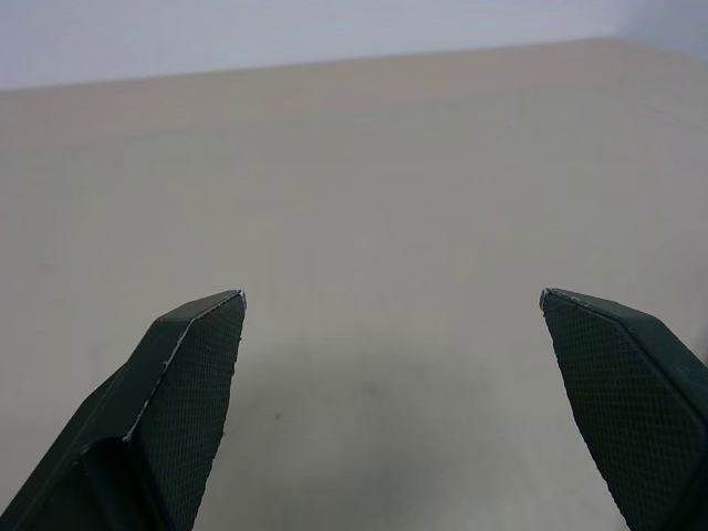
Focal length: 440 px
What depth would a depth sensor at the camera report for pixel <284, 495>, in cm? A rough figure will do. Estimated at 12 cm.
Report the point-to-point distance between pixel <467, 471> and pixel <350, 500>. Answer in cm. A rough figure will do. Best guess: 4 cm.
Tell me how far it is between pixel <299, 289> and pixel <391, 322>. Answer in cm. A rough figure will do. I get 4 cm.
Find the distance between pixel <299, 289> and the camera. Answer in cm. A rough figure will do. Maybe 19 cm.
